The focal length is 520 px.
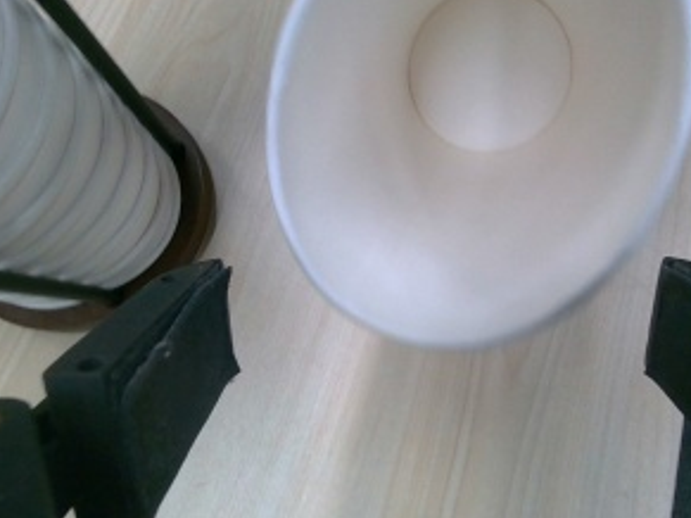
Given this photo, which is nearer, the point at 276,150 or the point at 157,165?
the point at 276,150

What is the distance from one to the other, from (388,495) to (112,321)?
158 mm

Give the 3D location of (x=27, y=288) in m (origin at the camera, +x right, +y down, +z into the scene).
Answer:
(-0.095, 0.009, 0.163)

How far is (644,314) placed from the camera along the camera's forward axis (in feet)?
0.681

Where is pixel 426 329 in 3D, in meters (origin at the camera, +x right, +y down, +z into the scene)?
(0.018, 0.015, 0.112)

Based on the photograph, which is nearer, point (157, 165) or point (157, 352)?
point (157, 352)

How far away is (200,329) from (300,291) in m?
0.140

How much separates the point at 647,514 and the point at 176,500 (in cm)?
18.1

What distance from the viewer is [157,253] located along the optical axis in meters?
0.212

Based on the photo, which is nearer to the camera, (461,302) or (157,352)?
(157,352)

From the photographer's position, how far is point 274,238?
0.227 metres

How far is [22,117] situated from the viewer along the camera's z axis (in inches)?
5.21

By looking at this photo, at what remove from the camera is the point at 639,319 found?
20.7cm

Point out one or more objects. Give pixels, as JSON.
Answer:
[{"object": "cup", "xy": [485, 146]}]

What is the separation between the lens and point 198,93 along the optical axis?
0.247 meters

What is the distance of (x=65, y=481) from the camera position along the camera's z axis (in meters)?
0.065

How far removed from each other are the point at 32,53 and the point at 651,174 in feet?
0.482

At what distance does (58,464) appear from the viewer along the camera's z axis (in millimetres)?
64
